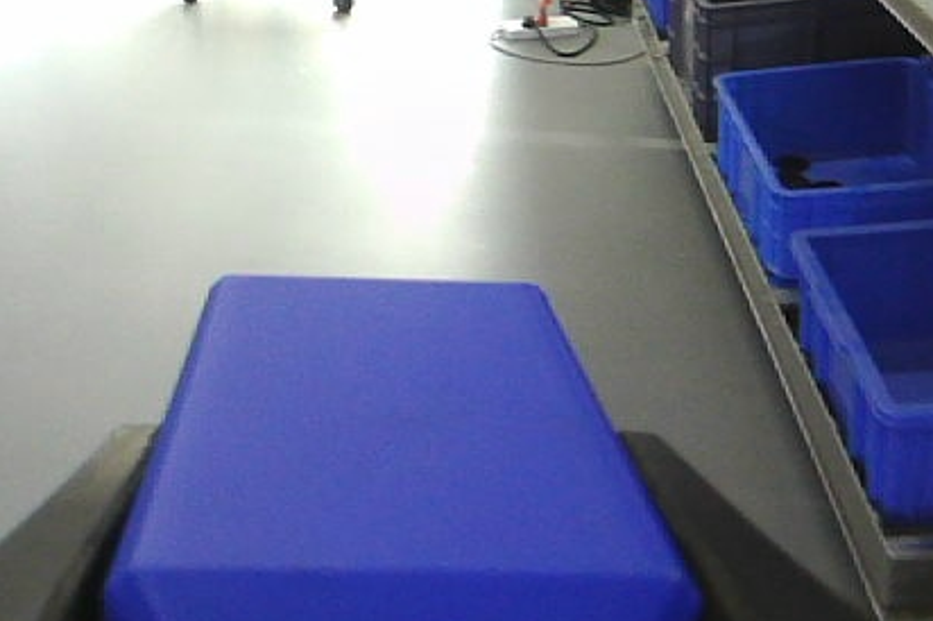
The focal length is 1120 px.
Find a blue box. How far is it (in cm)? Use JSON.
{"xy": [401, 588], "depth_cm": 8.7}
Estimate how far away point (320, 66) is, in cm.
276.5
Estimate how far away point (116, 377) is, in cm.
170.0
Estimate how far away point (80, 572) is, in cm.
8.9
